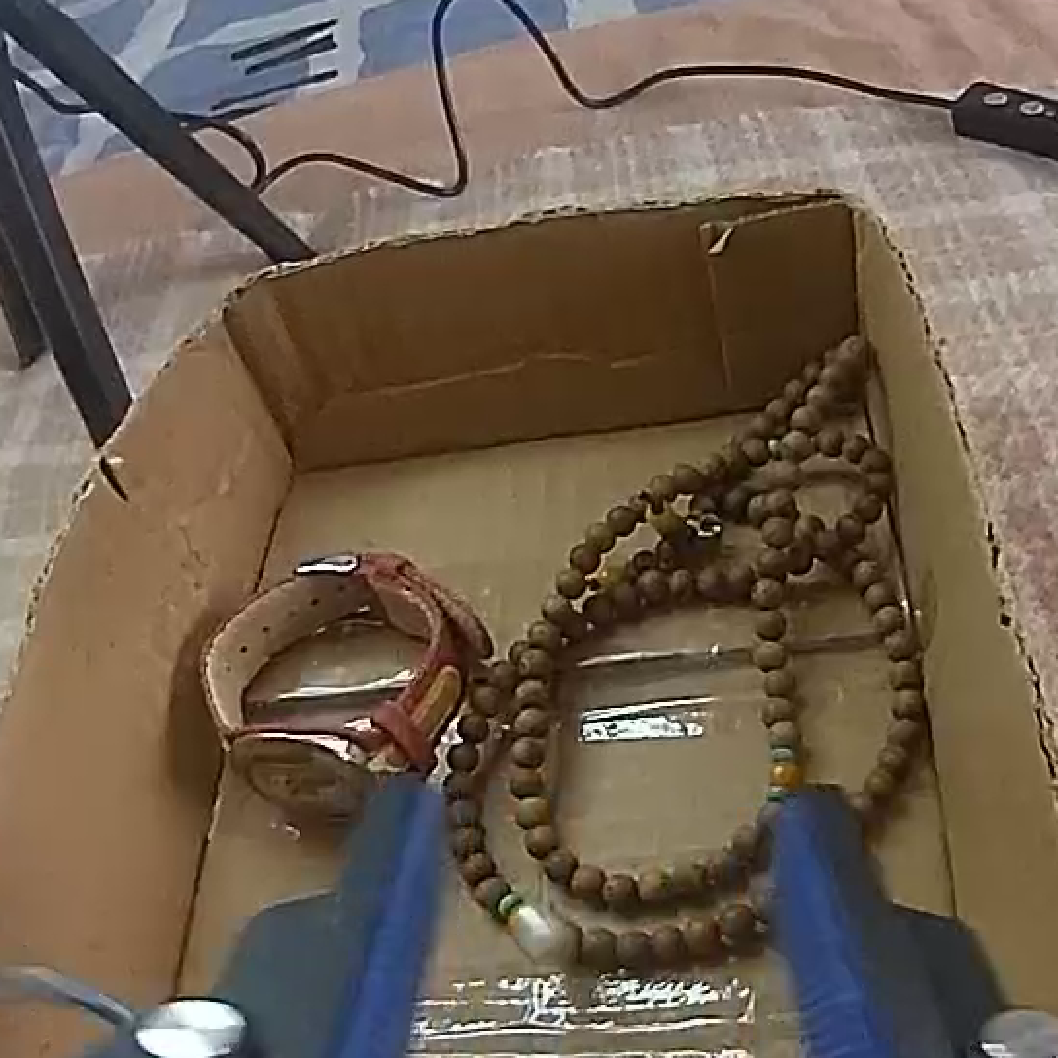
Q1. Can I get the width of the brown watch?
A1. About 5.8 cm.

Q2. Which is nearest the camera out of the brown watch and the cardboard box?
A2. The brown watch.

